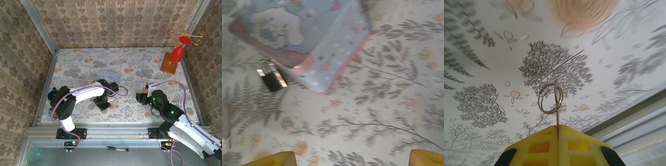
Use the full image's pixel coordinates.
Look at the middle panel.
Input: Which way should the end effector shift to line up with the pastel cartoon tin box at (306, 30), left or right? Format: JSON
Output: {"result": "left"}
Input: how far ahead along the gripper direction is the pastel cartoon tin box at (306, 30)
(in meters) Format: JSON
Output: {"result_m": 0.212}
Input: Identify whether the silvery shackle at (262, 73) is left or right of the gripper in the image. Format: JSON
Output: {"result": "left"}
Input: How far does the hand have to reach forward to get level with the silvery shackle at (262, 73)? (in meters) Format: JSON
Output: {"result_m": 0.240}
